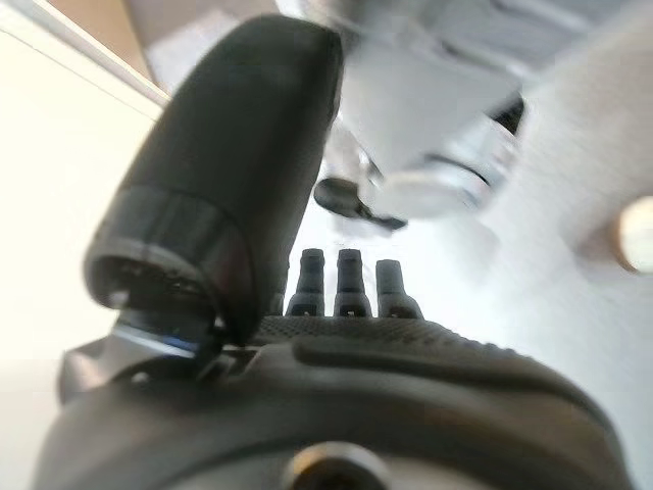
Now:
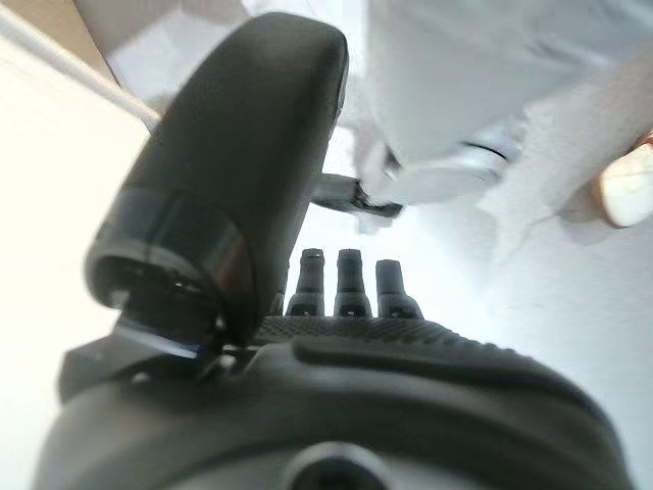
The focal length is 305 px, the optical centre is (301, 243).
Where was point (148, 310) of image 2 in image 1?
on the gripper
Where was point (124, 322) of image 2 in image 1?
on the gripper
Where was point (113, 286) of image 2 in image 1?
on the gripper
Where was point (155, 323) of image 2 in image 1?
on the gripper
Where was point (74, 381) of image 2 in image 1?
on the gripper
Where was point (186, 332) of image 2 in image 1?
on the gripper
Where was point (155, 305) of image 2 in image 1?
on the gripper
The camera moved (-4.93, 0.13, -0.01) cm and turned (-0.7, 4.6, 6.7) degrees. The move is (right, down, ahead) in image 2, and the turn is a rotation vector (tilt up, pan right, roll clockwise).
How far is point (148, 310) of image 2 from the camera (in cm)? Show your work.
Same point in image 1: it moves with the camera, so can't triangulate
Depth by eye ≈ 5.6 cm
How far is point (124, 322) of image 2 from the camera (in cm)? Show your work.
Same point in image 1: it moves with the camera, so can't triangulate
Depth by eye ≈ 5.7 cm
